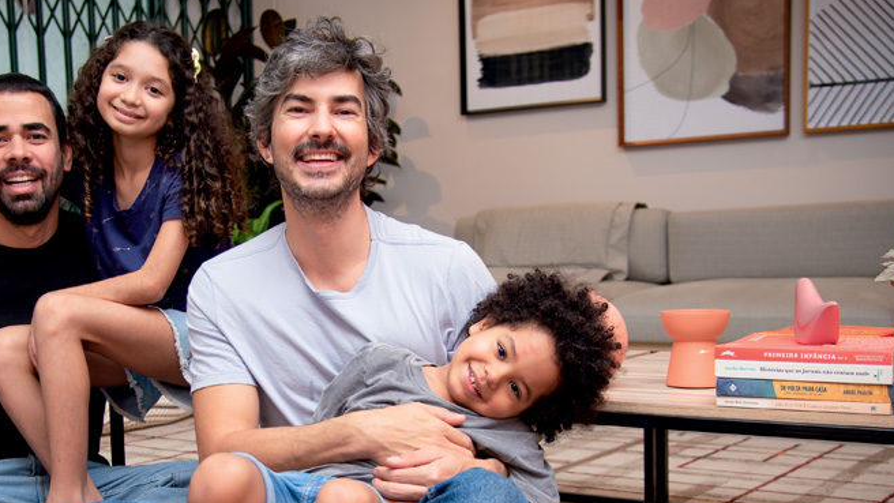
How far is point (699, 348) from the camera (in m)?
1.779
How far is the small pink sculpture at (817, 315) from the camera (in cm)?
163.9
